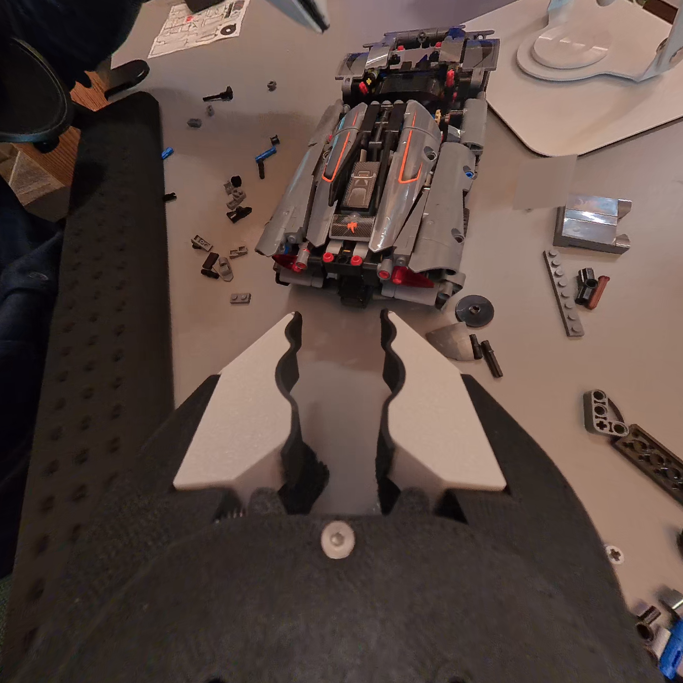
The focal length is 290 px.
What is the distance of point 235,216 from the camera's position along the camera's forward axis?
0.265 m

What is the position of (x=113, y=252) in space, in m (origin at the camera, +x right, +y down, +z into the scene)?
(-0.201, -0.078, 0.252)

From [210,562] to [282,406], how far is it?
0.038m

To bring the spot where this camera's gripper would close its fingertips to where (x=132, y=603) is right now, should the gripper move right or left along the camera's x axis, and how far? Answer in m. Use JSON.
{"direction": "left", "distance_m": 0.031}

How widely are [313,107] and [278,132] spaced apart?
48 mm

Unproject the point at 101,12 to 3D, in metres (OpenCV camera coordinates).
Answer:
(-0.241, -0.329, 0.287)

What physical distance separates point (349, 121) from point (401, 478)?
0.200 m

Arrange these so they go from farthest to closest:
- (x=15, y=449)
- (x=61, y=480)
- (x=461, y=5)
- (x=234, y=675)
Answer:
(x=461, y=5), (x=15, y=449), (x=61, y=480), (x=234, y=675)

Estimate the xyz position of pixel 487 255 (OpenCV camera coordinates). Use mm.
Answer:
(106, -62, 208)

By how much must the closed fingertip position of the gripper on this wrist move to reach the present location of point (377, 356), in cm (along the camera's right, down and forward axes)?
(2.4, 2.5, 4.3)

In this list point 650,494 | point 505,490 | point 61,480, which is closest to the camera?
point 505,490

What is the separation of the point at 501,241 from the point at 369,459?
180 millimetres

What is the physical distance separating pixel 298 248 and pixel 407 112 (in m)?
0.103

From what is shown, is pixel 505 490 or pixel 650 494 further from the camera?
pixel 650 494

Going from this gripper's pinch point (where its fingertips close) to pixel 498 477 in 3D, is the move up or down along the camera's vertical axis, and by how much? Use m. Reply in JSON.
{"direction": "down", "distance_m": 0.045}

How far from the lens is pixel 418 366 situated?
96 mm

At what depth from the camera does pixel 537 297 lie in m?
0.190

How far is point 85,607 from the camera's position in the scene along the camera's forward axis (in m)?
0.045

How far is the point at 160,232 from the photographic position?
10.72 inches

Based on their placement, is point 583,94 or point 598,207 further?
point 583,94

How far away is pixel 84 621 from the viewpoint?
0.043 meters

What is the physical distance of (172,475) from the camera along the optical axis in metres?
0.063

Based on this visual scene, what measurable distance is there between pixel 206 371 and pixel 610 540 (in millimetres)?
255

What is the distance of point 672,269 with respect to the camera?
0.180 meters

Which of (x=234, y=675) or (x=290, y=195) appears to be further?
(x=290, y=195)

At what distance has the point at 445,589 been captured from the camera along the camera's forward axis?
0.044 metres

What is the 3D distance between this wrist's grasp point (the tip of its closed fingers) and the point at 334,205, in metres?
0.061
